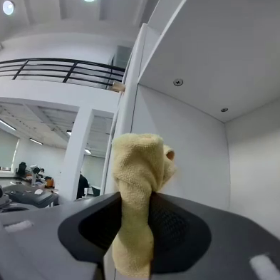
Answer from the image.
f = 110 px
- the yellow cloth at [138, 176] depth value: 3.6 inches.
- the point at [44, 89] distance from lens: 56.1 inches.
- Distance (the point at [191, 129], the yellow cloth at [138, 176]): 5.5 inches.
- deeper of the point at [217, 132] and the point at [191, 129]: The point at [217, 132].
